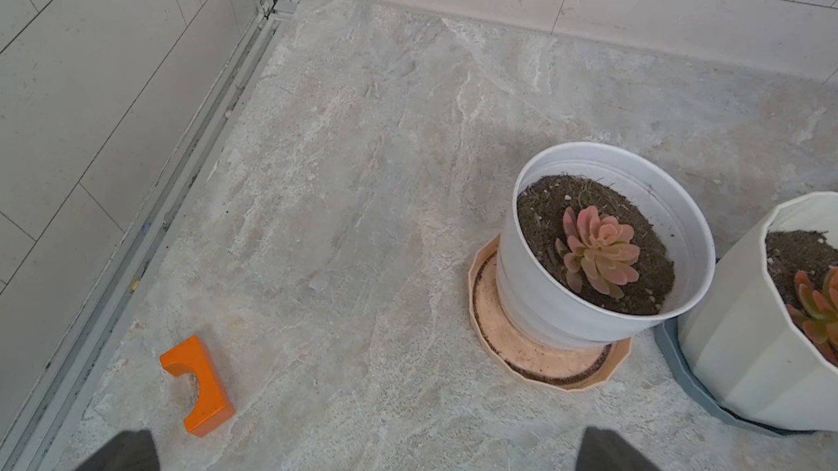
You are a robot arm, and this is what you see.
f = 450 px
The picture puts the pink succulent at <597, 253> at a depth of 312 millimetres.
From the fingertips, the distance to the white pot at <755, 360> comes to 323 millimetres.
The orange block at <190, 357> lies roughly 285 millimetres from the fingertips.
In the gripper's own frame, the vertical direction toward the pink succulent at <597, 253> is down.
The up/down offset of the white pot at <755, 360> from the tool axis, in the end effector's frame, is 137 millimetres down.
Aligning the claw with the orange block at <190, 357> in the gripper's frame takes 132 millimetres to the left and 170 millimetres down.
